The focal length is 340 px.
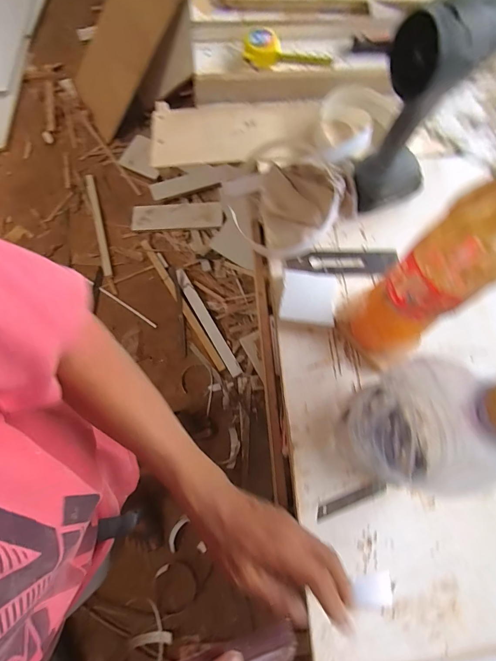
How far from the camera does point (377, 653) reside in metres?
0.363

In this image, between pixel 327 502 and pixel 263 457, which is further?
pixel 263 457

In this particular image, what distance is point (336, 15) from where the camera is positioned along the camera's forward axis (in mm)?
726

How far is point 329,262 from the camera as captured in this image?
546 millimetres

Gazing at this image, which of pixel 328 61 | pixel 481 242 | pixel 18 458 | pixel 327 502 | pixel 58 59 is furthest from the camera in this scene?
pixel 58 59

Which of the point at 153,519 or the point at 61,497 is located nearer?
the point at 61,497

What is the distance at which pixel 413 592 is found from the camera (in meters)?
0.393

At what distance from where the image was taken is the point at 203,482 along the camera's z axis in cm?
30.1

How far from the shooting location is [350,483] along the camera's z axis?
0.432 meters

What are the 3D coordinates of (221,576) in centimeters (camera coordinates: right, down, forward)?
(-8.1, 76.2, 103.1)

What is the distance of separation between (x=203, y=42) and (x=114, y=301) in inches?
35.80

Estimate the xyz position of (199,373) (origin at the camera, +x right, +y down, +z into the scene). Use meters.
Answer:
(-0.180, 0.166, 1.281)

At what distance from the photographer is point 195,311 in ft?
4.416

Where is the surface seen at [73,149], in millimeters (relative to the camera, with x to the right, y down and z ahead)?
(-797, -823, 1641)

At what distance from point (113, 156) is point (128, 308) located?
31.53 inches

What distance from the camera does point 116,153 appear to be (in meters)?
1.660

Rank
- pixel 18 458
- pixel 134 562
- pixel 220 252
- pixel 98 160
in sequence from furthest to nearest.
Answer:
1. pixel 98 160
2. pixel 220 252
3. pixel 134 562
4. pixel 18 458

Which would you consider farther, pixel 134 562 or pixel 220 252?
pixel 220 252

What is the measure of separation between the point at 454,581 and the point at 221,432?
2.844 feet

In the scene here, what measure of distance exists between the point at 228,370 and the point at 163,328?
303 mm

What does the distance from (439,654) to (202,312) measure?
1.129m

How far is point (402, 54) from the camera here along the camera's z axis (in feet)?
1.288

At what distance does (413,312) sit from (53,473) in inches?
13.87
